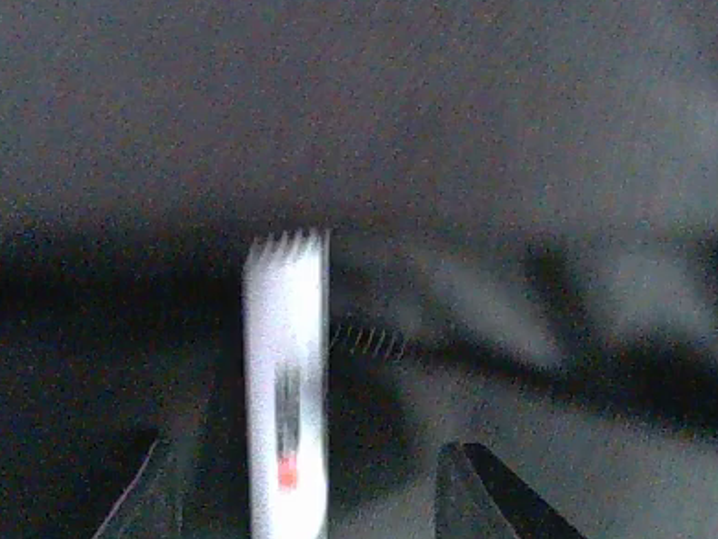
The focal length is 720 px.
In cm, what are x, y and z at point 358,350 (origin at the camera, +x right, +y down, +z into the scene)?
(0.0, 1.1, 10.3)

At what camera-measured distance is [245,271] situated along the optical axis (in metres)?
0.09

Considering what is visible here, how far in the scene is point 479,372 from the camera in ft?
0.35

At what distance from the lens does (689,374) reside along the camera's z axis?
0.383 ft

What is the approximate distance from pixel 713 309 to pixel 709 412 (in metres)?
0.02

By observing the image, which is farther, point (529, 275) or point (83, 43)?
point (529, 275)

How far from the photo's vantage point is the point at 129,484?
0.08 meters

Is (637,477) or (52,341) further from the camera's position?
(637,477)

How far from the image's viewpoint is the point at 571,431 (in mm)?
112

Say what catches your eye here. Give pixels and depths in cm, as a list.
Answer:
- white pen (288, 409): 9.3 cm

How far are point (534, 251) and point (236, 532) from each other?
0.187 ft

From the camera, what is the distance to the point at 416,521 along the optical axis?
4.18 inches

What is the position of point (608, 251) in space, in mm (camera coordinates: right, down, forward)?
(36, -3, 108)

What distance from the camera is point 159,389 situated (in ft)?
0.31

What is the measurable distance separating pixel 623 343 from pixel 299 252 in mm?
54

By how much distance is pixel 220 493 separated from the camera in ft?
0.32

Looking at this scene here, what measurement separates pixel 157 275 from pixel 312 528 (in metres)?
0.04
